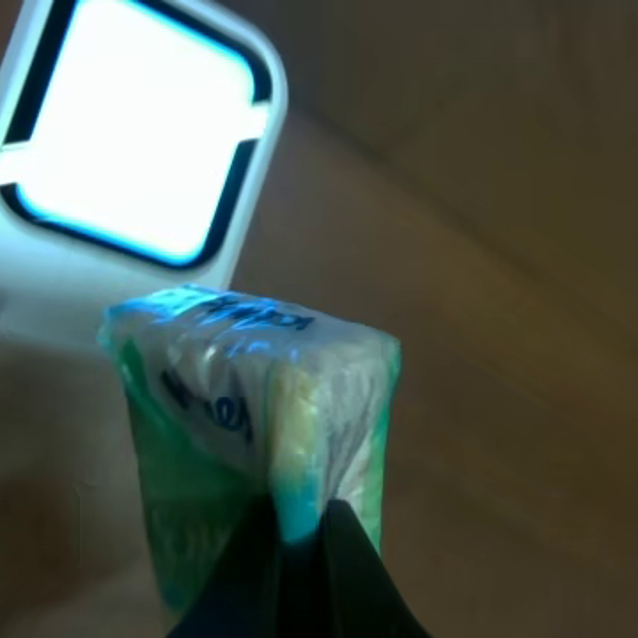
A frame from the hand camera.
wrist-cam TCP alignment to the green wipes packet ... left 0.8 centimeters, up 2.5 centimeters
